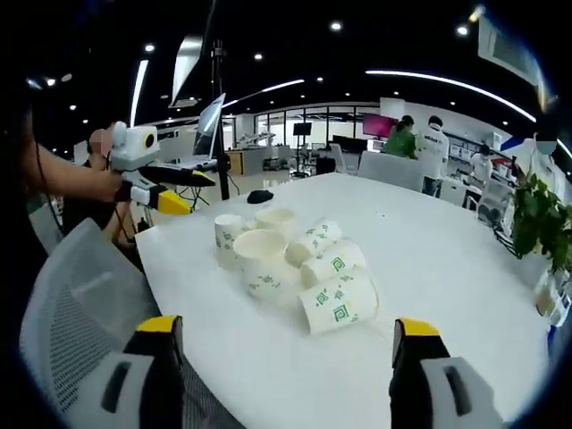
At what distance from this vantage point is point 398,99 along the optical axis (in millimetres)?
3348

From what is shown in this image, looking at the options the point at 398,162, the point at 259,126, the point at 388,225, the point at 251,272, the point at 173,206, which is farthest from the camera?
the point at 259,126

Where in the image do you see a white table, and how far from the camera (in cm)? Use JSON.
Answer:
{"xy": [447, 269], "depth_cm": 29.7}

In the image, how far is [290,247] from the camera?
329mm

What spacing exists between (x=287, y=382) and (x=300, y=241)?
216mm

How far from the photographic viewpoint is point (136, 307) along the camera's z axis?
0.206 meters

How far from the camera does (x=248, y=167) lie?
4.757 meters

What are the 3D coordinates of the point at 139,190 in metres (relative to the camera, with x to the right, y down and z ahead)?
(-0.176, -0.048, 0.171)

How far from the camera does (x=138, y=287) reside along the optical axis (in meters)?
0.251

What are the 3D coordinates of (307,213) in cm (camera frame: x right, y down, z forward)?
(6.3, -5.3, 56.7)

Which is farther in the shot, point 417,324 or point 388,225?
point 388,225

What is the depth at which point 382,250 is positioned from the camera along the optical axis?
14.82 inches

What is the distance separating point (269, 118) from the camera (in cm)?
505.6

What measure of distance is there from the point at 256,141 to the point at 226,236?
5288mm

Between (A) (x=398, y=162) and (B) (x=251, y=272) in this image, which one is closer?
(B) (x=251, y=272)

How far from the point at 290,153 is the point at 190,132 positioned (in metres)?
3.077

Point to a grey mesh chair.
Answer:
(71, 313)

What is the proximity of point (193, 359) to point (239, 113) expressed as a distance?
6301mm

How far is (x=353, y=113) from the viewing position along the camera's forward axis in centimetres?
456.4
